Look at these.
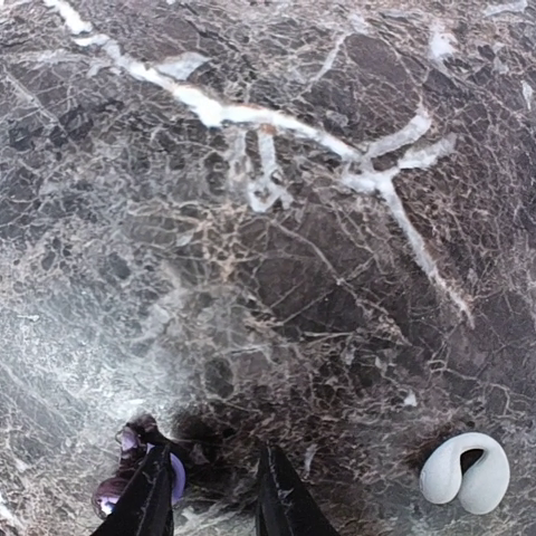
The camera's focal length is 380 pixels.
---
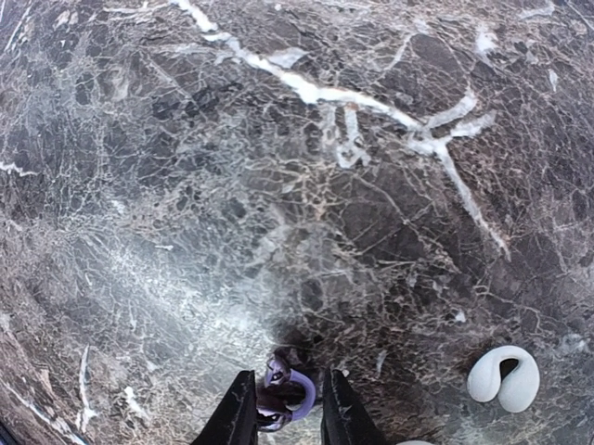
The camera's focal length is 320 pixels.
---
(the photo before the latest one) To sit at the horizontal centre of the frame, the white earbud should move left.
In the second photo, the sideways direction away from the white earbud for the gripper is left.
